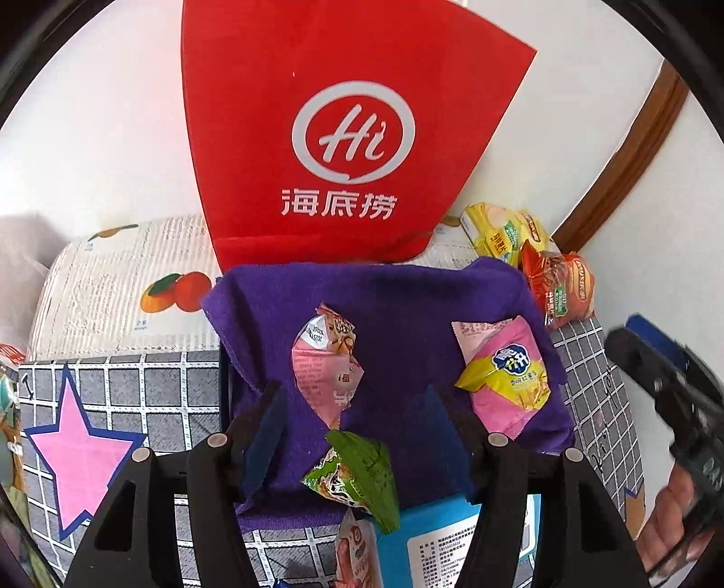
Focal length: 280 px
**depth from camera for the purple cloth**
0.275 m

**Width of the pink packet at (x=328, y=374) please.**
0.055 m

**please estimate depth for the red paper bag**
0.149 m

